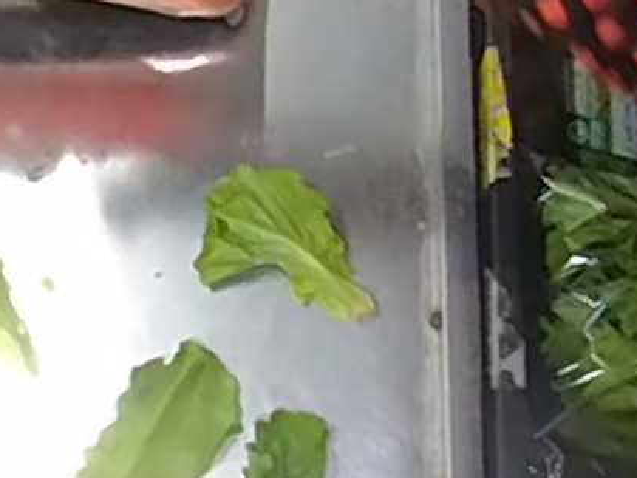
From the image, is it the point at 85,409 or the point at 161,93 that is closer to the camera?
the point at 85,409

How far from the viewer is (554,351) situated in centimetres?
58.0

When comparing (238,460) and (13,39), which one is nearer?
(238,460)

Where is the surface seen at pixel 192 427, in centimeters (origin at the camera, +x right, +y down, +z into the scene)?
(-6.5, 9.8, 56.3)

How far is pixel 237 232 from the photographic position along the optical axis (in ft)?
1.911

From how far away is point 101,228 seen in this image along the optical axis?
1.967ft

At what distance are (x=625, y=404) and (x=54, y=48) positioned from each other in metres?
0.373

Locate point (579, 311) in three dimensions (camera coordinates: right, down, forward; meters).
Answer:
(0.140, 0.039, 0.579)

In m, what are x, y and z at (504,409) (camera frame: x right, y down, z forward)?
(0.096, 0.088, 0.558)

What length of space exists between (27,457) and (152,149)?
0.595 feet

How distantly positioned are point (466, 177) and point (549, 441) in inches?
5.83

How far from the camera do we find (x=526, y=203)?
2.023ft

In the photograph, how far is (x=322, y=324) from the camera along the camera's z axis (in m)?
0.589

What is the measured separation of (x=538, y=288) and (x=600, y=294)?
0.033 m

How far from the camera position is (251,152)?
61.3cm

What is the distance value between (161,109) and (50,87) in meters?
0.064

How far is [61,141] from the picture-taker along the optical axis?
0.616 metres

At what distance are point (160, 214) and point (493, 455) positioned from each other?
223 mm

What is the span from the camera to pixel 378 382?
581 millimetres

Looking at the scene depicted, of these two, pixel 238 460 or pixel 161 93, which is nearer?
pixel 238 460

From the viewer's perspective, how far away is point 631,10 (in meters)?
0.362
